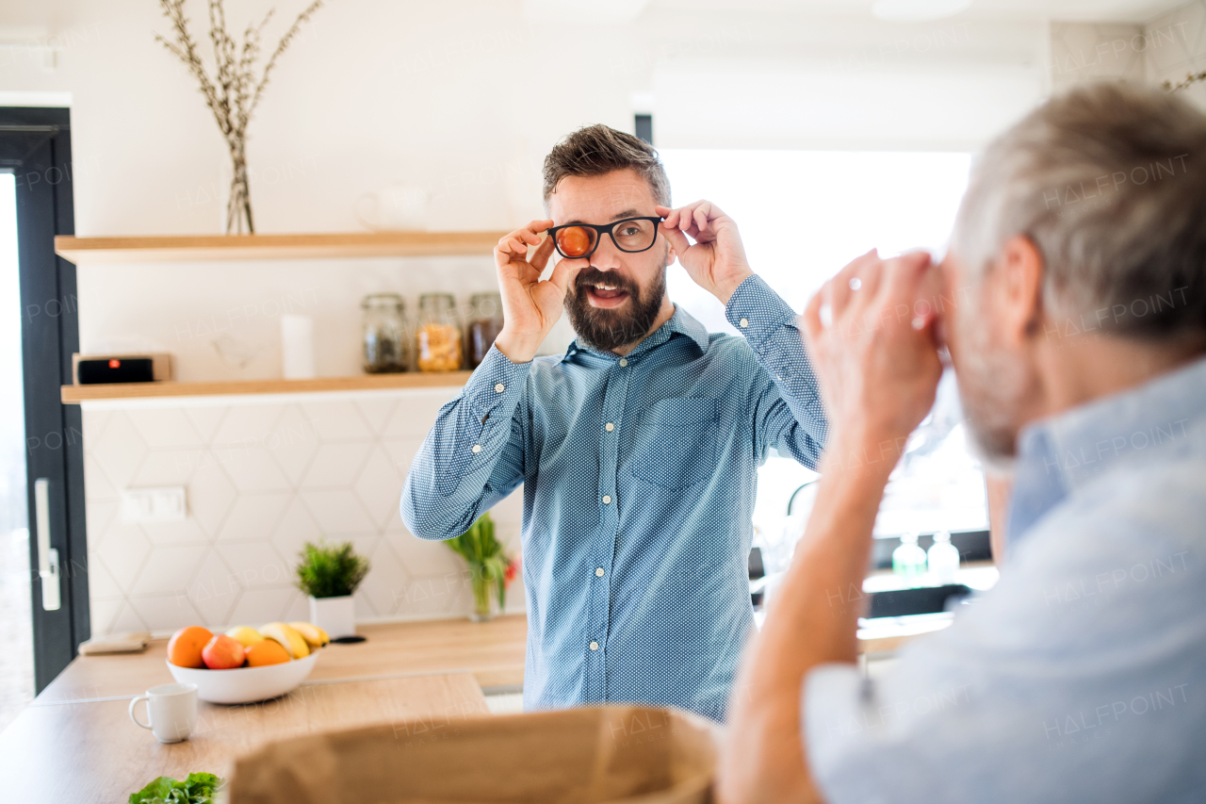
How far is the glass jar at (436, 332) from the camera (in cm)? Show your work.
Edge pixels: (437, 293), (440, 371)
Real size: about 22.8 cm
Apparent size = sqrt((440 - 437)^2 + (371 - 293)^2) = 78 px
Focal length: about 870 px
Depth = focal length * real size / apparent size = 870 * 22.8 / 78 = 254.3 cm
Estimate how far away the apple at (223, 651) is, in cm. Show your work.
Edge pixels: (201, 654), (245, 654)
Real size: about 9.1 cm
Apparent size = 245 - 201 = 44 px
Depth = focal length * real size / apparent size = 870 * 9.1 / 44 = 179.9 cm
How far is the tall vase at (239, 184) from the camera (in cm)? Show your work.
Edge pixels: (239, 134), (239, 234)
Real size: about 28.2 cm
Apparent size = 234 - 134 = 100 px
Depth = focal length * real size / apparent size = 870 * 28.2 / 100 = 245.3 cm
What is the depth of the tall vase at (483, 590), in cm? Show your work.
Edge pixels: (482, 568), (484, 621)
Real size: about 15.8 cm
Apparent size = sqrt((484 - 482)^2 + (621 - 568)^2) = 53 px
Depth = focal length * real size / apparent size = 870 * 15.8 / 53 = 259.4 cm
